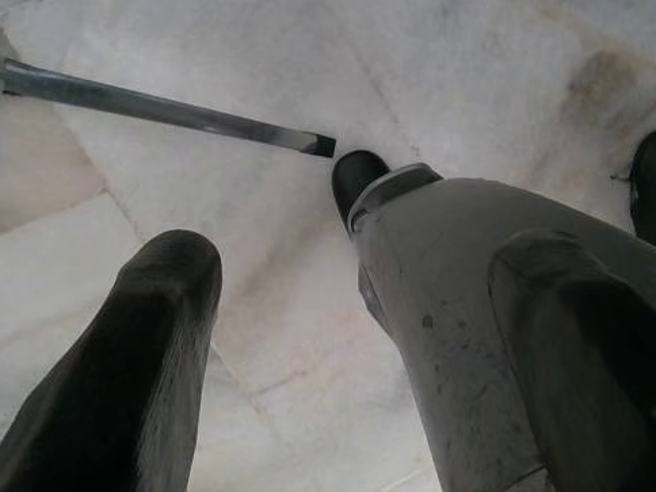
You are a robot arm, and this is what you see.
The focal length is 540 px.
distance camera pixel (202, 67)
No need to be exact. Pixel (202, 67) sits about 57 cm away.
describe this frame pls A wrist or gripper camera looks down at a pale marble-like floor, with two dark fingers in the foreground, a grey black-tipped object by the right finger and a dark bar at upper left.
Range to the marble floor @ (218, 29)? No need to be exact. That's 56 cm.
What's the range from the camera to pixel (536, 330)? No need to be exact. That's 8 cm.
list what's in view Two dark gripper fingers, a long grey object with a black rounded tip, a dark metallic bar, a dark object at the right edge, and a pale stone floor.
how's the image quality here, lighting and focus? Lighting is dim and fairly even, and the image is a bit soft but the main shapes are clear.
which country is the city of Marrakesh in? Marrakesh is in Morocco.
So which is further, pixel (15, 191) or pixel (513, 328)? pixel (15, 191)
